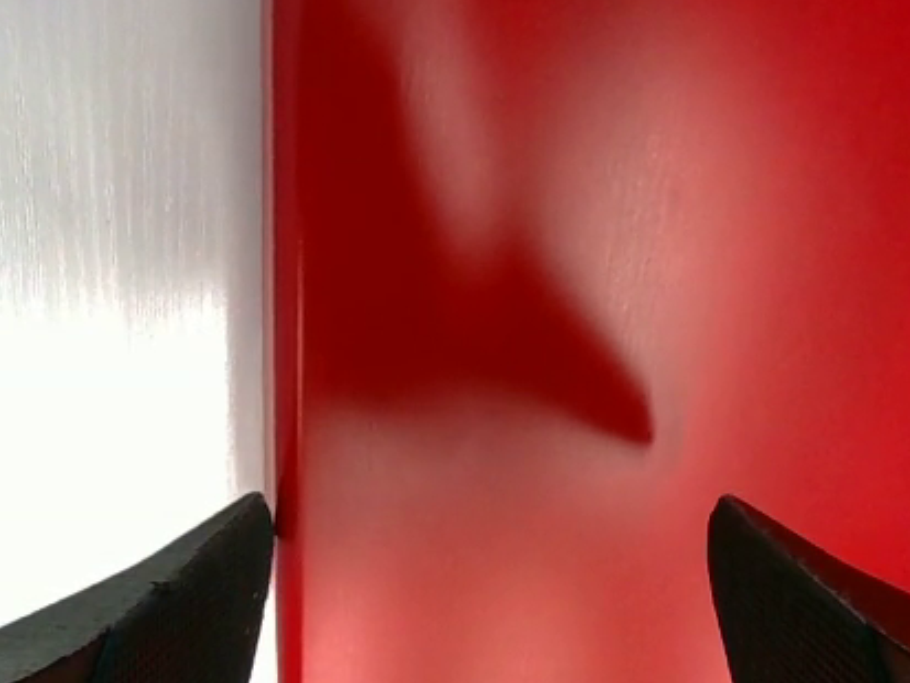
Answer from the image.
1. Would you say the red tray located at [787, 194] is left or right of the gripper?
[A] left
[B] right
B
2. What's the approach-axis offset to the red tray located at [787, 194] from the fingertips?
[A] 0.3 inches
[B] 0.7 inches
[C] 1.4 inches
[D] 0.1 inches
C
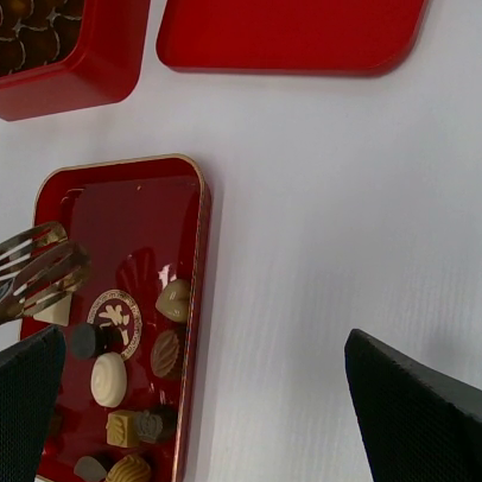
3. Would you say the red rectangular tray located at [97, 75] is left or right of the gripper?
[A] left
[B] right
A
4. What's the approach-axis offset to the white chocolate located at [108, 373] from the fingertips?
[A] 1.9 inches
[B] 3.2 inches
B
